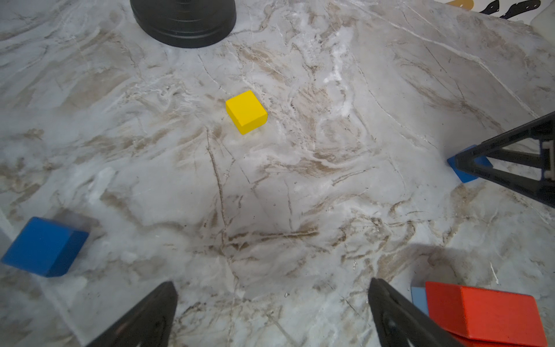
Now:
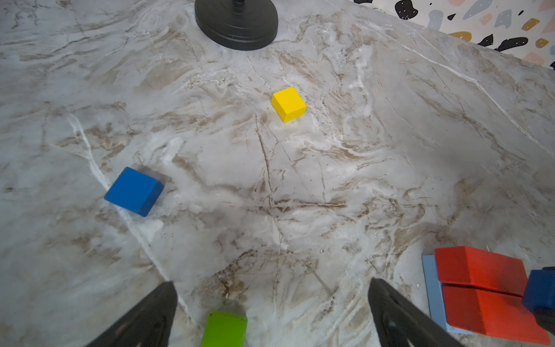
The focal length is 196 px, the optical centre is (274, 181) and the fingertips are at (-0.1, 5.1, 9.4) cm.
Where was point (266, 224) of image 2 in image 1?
[217, 267]
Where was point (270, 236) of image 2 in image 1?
[222, 283]
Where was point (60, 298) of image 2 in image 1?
out of view
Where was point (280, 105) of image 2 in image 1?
[234, 115]
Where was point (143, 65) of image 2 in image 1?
[66, 79]
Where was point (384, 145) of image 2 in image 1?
[366, 151]
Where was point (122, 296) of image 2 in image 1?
out of view
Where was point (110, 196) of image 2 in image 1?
[9, 258]
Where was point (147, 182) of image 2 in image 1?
[59, 232]
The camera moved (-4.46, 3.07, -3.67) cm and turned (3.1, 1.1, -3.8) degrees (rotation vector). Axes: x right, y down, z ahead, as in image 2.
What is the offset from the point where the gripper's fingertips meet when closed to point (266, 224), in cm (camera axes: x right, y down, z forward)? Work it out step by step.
In image 1: (217, 267)
Lens distortion: small
Corrected for the turn = (217, 267) rotated by (-3.1, -1.1, 3.8) degrees = (205, 276)
Disparity in x = 205 − 266 = -61 px
Pixels from centre = 205 − 274 = -69 px
Depth = (focal length × move right − pixels from centre × move ahead) / disparity = (196 × (-4.46) − (-69) × (-3.67)) / (-61) = (-874.16 − 253.23) / (-61) = -1127.39 / (-61) = 18.5 cm
Right of the camera ≈ -0.8 cm
Down from the camera ≈ 3.8 cm
From the fingertips = (right, down, depth) − fingertips = (-0.8, 3.8, 18.5) − (-0.1, 5.1, 9.4) = (-0.7, -1.3, 9.1) cm
If I closed now, would that point be between the fingertips? no
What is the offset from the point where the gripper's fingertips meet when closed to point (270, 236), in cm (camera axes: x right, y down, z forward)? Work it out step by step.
In image 1: (222, 283)
Lens distortion: small
Corrected for the turn = (222, 283) rotated by (-3.1, -1.1, 3.8) degrees = (209, 294)
Disparity in x = 209 − 270 = -61 px
Pixels from centre = 209 − 274 = -65 px
Depth = (focal length × move right − pixels from centre × move ahead) / disparity = (196 × (-4.46) − (-65) × (-3.67)) / (-61) = (-874.16 − 238.55) / (-61) = -1112.71 / (-61) = 18.2 cm
Right of the camera ≈ -0.4 cm
Down from the camera ≈ 4.7 cm
From the fingertips = (right, down, depth) − fingertips = (-0.4, 4.7, 18.2) − (-0.1, 5.1, 9.4) = (-0.3, -0.4, 8.8) cm
If I closed now, would that point be between the fingertips? no
